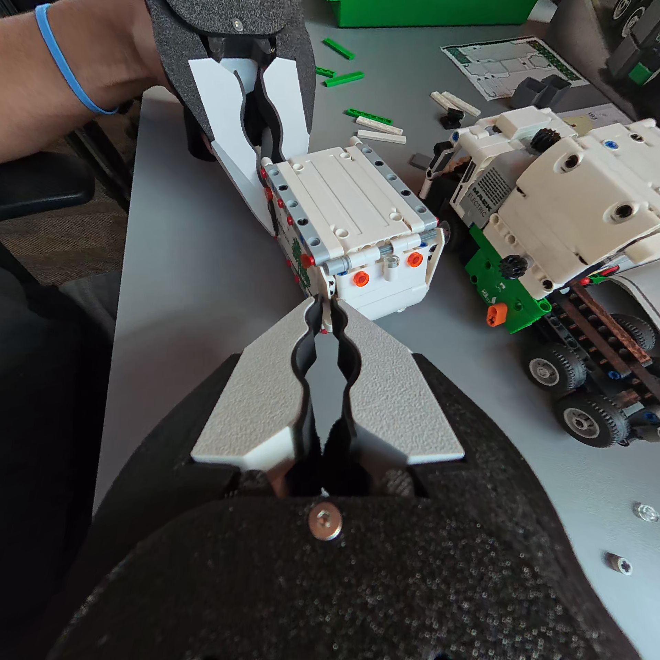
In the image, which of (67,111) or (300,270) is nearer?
(300,270)

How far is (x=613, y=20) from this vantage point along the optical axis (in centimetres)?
30.3

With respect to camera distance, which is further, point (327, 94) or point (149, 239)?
point (327, 94)

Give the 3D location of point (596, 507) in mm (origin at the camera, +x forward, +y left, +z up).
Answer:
(155, -149, -99)

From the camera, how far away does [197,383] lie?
0.565ft

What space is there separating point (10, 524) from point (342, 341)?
23.1cm

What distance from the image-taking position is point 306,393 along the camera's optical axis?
0.265ft

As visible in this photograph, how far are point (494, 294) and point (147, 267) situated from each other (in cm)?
24.5

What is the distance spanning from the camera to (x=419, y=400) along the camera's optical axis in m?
0.078

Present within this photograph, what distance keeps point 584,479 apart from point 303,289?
204mm

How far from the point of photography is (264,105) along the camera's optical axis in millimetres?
177

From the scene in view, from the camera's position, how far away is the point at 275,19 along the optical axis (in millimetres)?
164

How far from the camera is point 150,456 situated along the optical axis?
0.064 metres

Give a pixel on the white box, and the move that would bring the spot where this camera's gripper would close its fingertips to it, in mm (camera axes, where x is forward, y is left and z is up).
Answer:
(353, 221), offset (-5, -14, 43)

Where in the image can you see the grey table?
(200, 257)

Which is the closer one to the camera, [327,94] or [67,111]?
[67,111]

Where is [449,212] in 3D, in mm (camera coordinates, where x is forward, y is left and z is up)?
(203, -87, 86)

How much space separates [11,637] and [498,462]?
28.7cm

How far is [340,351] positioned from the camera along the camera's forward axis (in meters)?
0.108
